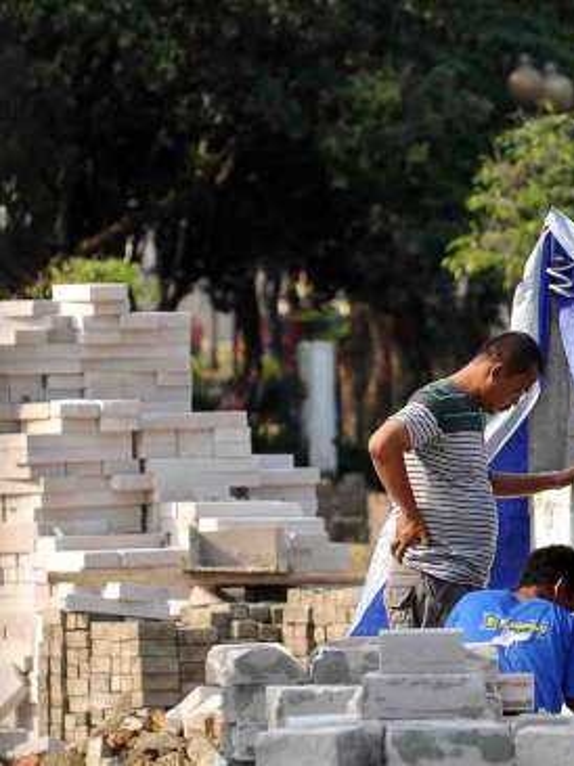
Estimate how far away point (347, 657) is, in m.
19.72
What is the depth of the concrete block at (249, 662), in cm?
1978.1
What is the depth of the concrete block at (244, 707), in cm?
1956.2
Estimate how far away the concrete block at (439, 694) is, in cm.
1732.8
